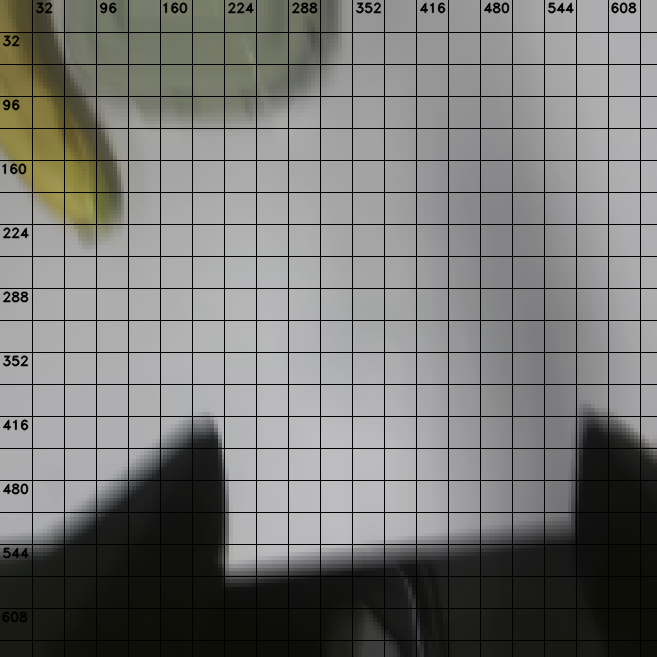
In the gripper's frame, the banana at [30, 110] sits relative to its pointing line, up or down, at twenty-seven millimetres up.
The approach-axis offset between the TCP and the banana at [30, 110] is two hundred thirty-five millimetres.
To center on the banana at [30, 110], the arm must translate left.
